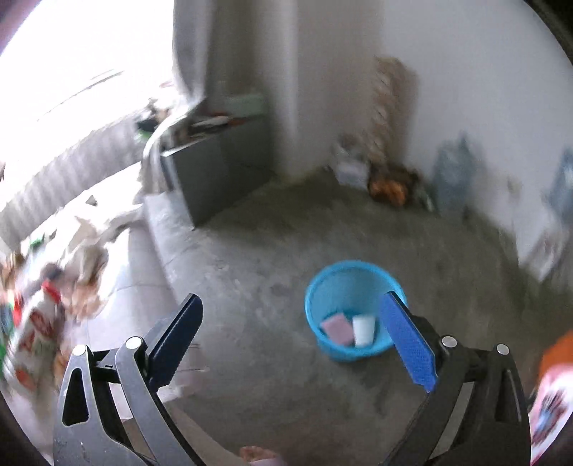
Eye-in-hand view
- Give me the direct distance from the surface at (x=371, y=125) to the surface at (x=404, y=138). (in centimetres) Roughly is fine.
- about 25 cm
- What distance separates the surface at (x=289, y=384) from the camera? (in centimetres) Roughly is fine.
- about 53 cm
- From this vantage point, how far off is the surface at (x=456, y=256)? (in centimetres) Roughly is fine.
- about 86 cm
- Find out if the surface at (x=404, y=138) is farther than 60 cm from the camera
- yes
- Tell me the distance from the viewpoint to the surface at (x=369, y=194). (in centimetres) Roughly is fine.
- about 123 cm
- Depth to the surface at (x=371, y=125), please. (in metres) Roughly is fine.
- about 1.22 m
